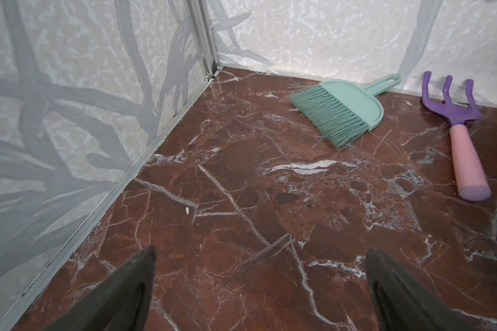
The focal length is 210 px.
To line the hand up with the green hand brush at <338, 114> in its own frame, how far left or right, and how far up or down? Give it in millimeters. 123 to the right and 31 down
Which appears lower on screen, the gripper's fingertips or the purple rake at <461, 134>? the gripper's fingertips
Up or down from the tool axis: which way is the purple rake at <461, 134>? down
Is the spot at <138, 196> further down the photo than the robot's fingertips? no
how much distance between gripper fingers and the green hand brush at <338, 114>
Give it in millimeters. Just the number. 277
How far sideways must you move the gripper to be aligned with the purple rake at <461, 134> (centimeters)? 26.5 to the right
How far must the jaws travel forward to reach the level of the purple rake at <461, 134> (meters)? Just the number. 0.189
